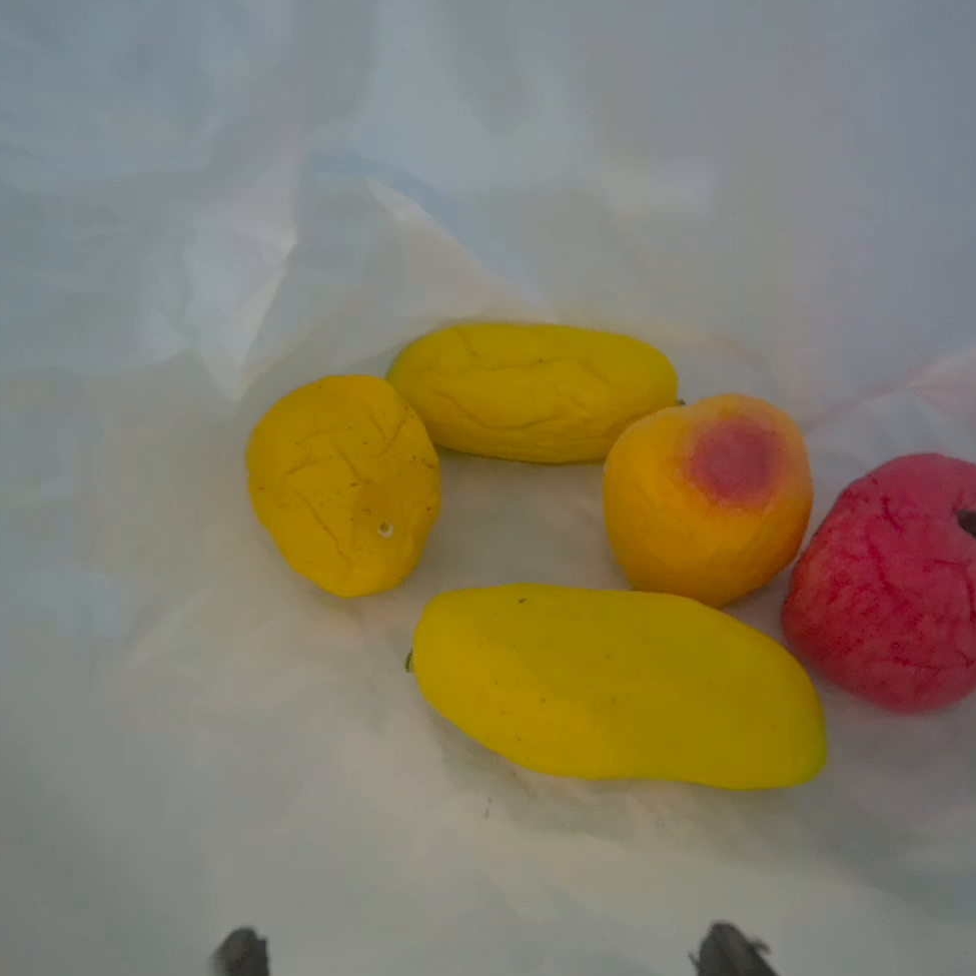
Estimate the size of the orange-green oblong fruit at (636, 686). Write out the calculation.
Physical size ≈ 12.4 cm
Edge pixels: (413, 670), (819, 700)
Size in pixels = √((819 - 413)² + (700 - 670)²) = 407 px
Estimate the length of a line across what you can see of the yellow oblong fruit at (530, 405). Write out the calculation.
Physical size ≈ 5.1 cm
Edge pixels: (526, 461), (536, 325)
Size in pixels = √((536 - 526)² + (461 - 325)²) = 136 px
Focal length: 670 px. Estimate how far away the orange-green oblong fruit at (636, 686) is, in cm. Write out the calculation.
Distance from the camera = focal length · physical size / size in pixels = 670 · 12.4 / 407 = 20.4 cm
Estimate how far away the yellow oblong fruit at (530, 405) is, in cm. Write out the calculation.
Distance from the camera = focal length · physical size / size in pixels = 670 · 5.1 / 136 = 25.1 cm
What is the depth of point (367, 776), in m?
0.228
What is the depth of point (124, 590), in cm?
28.0
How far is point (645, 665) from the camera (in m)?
0.200
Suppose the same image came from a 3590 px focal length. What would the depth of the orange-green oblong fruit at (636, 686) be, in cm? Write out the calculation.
Distance from the camera = focal length · physical size / size in pixels = 3590 · 12.4 / 407 = 109.4 cm
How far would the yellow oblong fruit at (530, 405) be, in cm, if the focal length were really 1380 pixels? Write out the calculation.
Distance from the camera = focal length · physical size / size in pixels = 1380 · 5.1 / 136 = 51.7 cm
